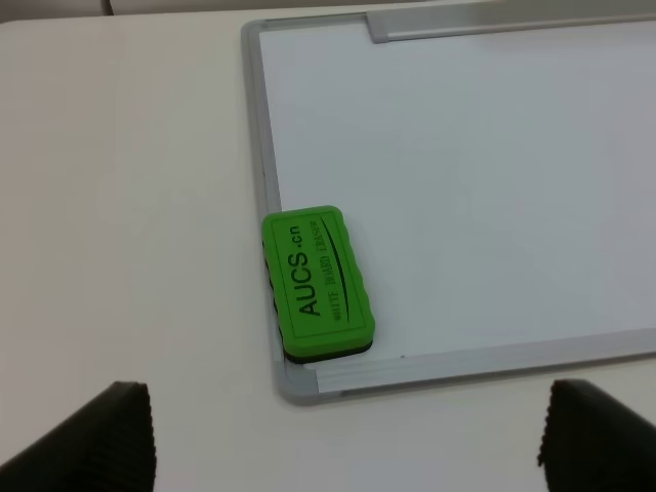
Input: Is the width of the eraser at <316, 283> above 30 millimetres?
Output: Yes
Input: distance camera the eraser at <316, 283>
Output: That's 406 millimetres.
